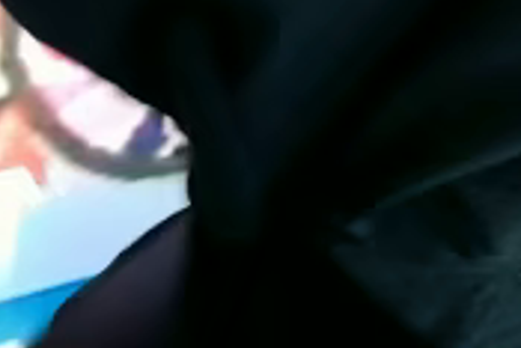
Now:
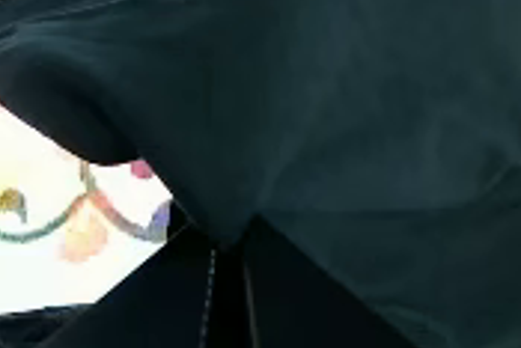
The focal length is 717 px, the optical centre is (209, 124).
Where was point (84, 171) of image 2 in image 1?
[10, 58]
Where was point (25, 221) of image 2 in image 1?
out of view
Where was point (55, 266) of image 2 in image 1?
out of view
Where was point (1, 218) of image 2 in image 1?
out of view
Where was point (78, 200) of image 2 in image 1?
out of view
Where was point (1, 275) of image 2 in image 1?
out of view
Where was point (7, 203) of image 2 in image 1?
out of view
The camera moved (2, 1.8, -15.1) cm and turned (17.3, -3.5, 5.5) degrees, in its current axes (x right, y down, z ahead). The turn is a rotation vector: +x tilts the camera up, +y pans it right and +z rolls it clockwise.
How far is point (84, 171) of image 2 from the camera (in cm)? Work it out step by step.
Match in image 1: (10, 58)
Lens distortion: small
Corrected for the turn = (10, 58) rotated by (-17.3, 3.5, -5.5) degrees = (58, 294)
Disparity in y = 294 - 171 = 123 px
Pixels from centre = 294 - 124 = 170 px
Depth = (focal length * move down - pixels from centre * move ahead) / disparity = (717 * 1.8 - 170 * (-15.1)) / 123 = (1290.6 - (-2567)) / 123 = 3857.6 / 123 = 31.4 cm
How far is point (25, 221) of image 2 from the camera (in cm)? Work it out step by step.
Match in image 1: out of view, so can't triangulate
Depth ≈ 30.4 cm
